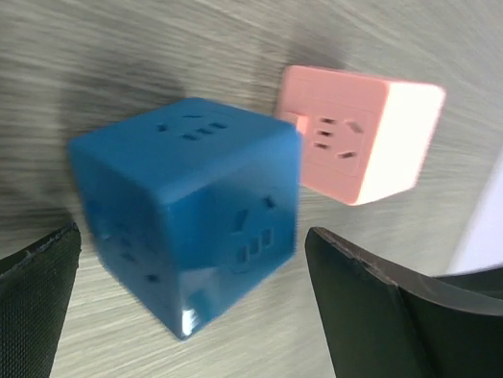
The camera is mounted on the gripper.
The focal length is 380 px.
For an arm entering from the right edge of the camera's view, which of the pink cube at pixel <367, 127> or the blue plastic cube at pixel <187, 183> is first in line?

the pink cube

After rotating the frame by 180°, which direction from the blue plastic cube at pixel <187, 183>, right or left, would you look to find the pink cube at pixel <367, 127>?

left

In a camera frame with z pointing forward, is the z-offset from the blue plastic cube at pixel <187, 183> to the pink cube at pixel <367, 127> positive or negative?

positive

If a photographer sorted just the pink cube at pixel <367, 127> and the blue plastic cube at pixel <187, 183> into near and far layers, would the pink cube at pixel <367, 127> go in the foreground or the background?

the background

